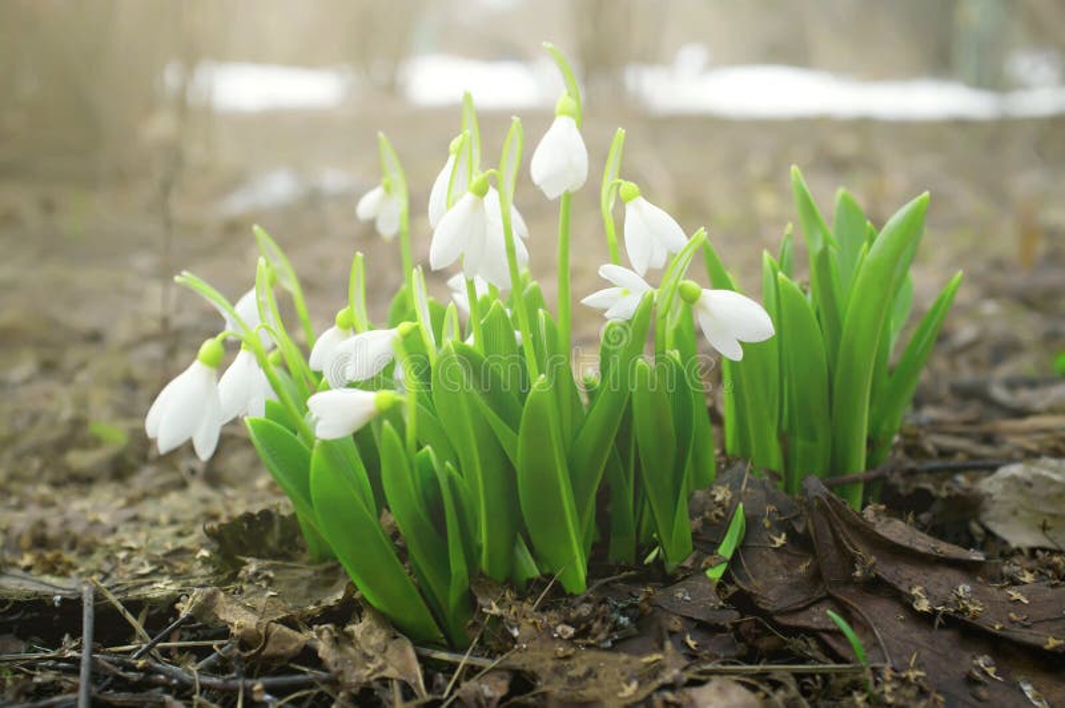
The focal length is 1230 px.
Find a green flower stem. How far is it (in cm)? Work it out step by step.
Pixel: (509, 237)
Opposite edges: (511, 120), (530, 378)
Size in the image = sqrt((530 - 511)^2 + (378 - 120)^2) = 259 px
Real size ≈ 6.0 cm
Depth = focal length * real size / size in the image = 1230 * 6.0 / 259 = 28.5 cm
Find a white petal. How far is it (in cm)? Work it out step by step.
Pixel: (185, 405)
Opposite edges: (161, 454), (207, 366)
Size in the image = sqrt((207 - 161)^2 + (454 - 366)^2) = 99 px
Real size ≈ 2.2 cm
Depth = focal length * real size / size in the image = 1230 * 2.2 / 99 = 27.3 cm
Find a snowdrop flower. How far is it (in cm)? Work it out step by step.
Pixel: (189, 406)
Opposite edges: (164, 454), (216, 340)
Size in the image = sqrt((216 - 164)^2 + (454 - 340)^2) = 125 px
Real size ≈ 2.8 cm
Depth = focal length * real size / size in the image = 1230 * 2.8 / 125 = 27.6 cm
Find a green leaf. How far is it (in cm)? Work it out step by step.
Pixel: (867, 341)
Opposite edges: (843, 493), (917, 197)
Size in the image = sqrt((917 - 843)^2 + (493 - 197)^2) = 305 px
Real size ≈ 8.0 cm
Depth = focal length * real size / size in the image = 1230 * 8.0 / 305 = 32.3 cm
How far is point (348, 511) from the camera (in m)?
0.288
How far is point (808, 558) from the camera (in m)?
0.312
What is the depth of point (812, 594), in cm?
30.4
